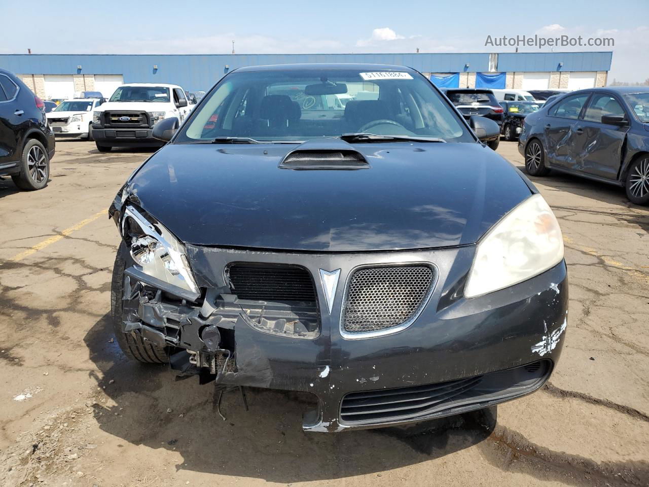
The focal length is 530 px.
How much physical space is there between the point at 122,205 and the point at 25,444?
41.0 inches

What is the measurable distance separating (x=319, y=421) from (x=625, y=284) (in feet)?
10.4

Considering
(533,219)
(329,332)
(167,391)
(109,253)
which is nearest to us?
(329,332)

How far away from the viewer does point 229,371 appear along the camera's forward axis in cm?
174

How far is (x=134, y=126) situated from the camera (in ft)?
40.5

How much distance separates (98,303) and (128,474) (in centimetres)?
185

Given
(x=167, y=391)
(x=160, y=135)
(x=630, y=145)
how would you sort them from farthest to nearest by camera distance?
(x=630, y=145) > (x=160, y=135) > (x=167, y=391)

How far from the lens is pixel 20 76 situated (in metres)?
41.8

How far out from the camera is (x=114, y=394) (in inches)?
98.8

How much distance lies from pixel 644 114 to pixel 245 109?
590cm

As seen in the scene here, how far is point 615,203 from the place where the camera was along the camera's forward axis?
6938mm

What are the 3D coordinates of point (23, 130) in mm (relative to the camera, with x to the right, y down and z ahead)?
(-4068, -1532, 7141)

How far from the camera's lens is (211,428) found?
225cm

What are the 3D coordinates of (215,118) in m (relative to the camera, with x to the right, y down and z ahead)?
(-0.64, -0.73, 3.10)

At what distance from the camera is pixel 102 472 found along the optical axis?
199 cm

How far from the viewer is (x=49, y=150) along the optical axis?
25.9ft

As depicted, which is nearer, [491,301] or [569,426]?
[491,301]

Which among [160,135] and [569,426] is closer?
[569,426]

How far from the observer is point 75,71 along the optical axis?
44.2 meters

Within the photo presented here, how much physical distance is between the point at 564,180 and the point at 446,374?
7913 millimetres

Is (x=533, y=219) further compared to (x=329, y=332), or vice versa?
(x=533, y=219)

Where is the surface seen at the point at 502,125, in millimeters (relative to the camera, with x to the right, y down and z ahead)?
(5293, -3516, 15688)

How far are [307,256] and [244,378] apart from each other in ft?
1.47
